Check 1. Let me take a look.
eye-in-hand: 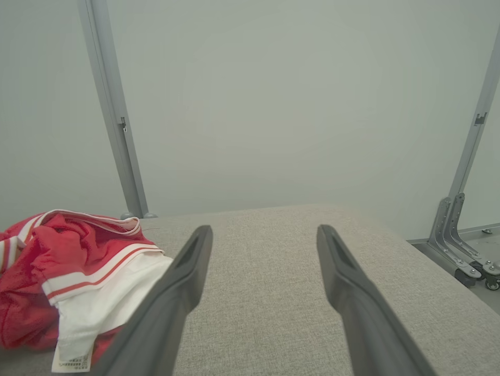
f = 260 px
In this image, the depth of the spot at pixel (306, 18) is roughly 0.606 m.
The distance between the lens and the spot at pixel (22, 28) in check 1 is 0.562 m.
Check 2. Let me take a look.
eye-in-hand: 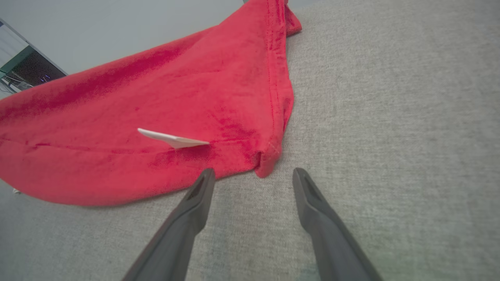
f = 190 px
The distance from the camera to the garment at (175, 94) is 0.156 m.
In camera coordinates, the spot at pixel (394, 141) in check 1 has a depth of 0.720 m.
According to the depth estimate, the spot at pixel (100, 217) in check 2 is 0.141 m from the camera.
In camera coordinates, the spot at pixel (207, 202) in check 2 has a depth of 0.089 m.
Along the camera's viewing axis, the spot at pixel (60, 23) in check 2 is 0.676 m out.
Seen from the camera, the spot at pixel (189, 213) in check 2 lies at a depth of 0.075 m.
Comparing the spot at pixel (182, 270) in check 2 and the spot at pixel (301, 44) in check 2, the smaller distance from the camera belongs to the spot at pixel (182, 270) in check 2.
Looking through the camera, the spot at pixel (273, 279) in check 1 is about 0.275 m away.
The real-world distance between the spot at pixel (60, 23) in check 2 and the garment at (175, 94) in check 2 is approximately 0.941 m.
